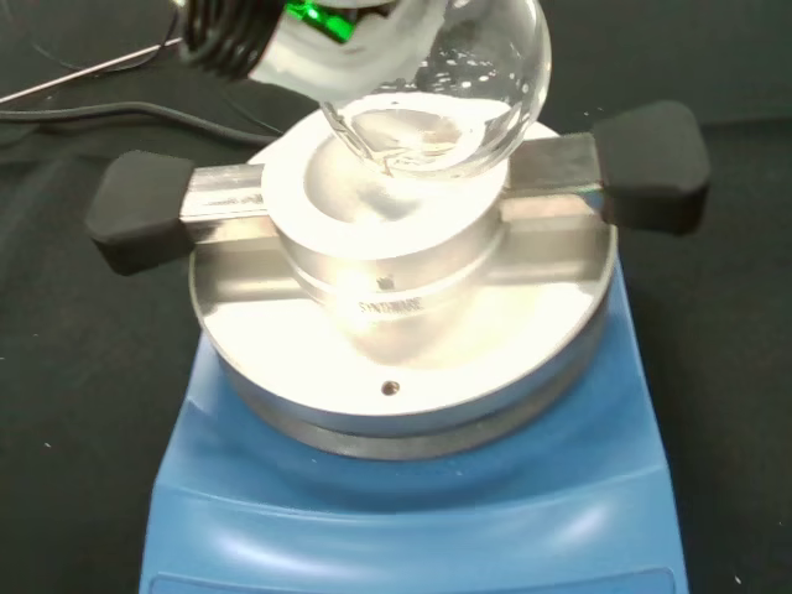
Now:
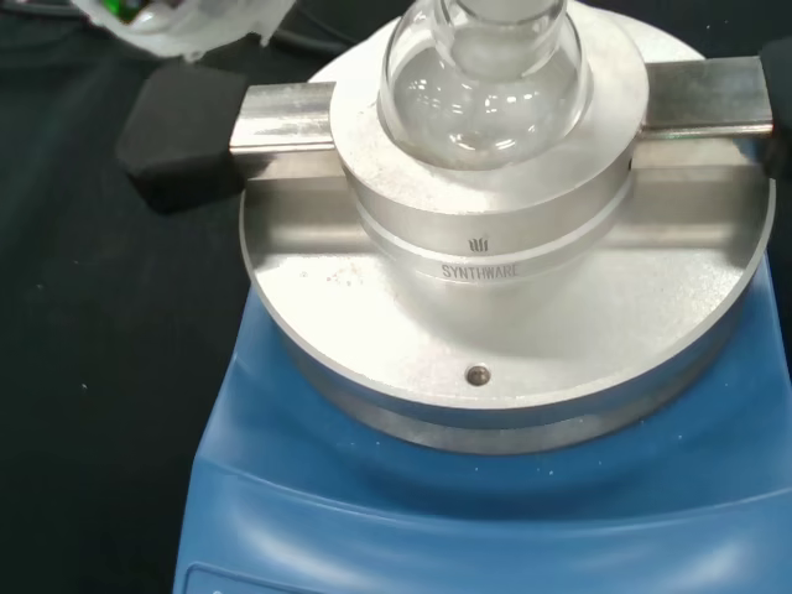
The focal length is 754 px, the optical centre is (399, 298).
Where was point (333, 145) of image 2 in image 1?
[266, 211]
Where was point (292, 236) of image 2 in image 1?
[235, 288]
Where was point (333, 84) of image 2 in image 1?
[263, 165]
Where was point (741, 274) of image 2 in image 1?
[593, 297]
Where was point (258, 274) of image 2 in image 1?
[207, 319]
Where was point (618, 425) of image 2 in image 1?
[509, 427]
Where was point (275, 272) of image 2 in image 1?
[222, 317]
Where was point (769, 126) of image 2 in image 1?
[598, 184]
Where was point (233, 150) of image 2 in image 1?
[183, 218]
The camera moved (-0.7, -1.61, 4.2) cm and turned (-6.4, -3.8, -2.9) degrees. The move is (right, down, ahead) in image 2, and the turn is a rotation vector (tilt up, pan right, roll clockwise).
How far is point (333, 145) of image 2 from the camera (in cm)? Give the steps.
Match in image 1: (266, 211)
Lens distortion: small
With the camera's turn undone = (266, 211) rotated by (6.4, 3.8, 2.9) degrees = (322, 120)
Parallax in y = 120 - 145 = -25 px
Pixels from centre = 120 - 298 = -178 px
Depth = (focal length * move down - pixels from centre * move ahead) / parallax = (754 * (-1.61) - (-178) * 4.2) / (-25) = (-1213.94 - (-747.6)) / (-25) = -466.34 / (-25) = 18.7 cm
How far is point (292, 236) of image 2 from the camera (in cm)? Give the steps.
Match in image 1: (235, 288)
Lens distortion: small
With the camera's turn undone = (235, 288) rotated by (6.4, 3.8, 2.9) degrees = (288, 197)
Parallax in y = 197 - 236 = -39 px
Pixels from centre = 197 - 298 = -101 px
Depth = (focal length * move down - pixels from centre * move ahead) / parallax = (754 * (-1.61) - (-101) * 4.2) / (-39) = (-1213.94 - (-424.2)) / (-39) = -789.74 / (-39) = 20.2 cm
